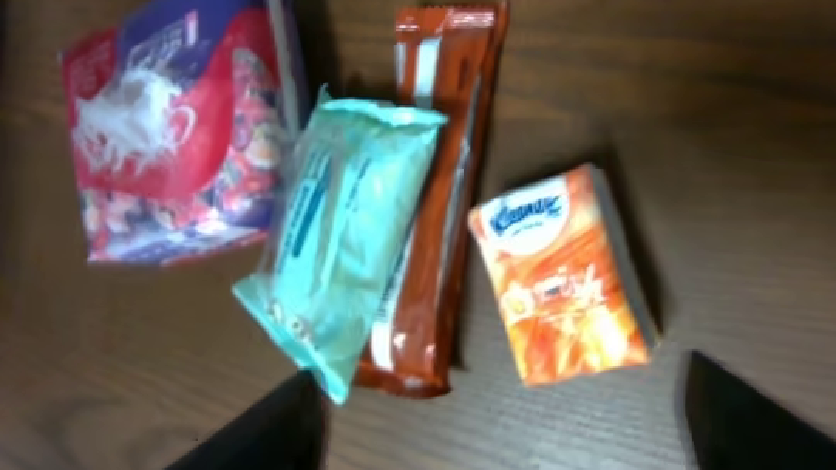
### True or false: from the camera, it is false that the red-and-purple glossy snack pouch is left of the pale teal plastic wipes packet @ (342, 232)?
false

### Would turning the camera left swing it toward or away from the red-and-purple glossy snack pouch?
toward

